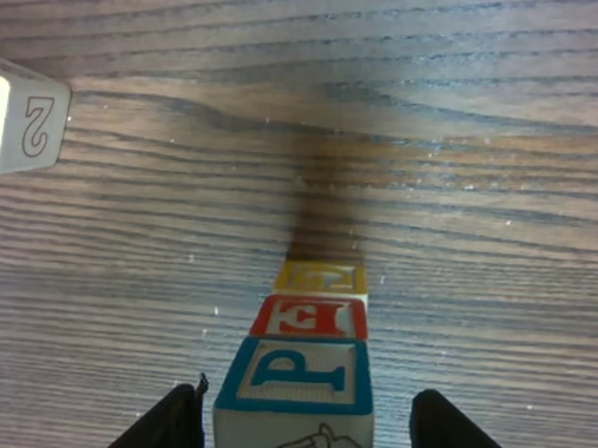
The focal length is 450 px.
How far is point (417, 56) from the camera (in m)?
0.146
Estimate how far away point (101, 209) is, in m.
0.167
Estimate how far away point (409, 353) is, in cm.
17.5
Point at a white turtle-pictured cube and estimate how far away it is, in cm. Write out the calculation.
Location: (292, 403)
Edges: (215, 417), (373, 417)
Size in pixels = 373 - 215 = 158 px
Actual size ≈ 2.8 cm
Distance from the camera = focal length × actual size / size in pixels = 450 × 2.8 / 158 = 8.0 cm
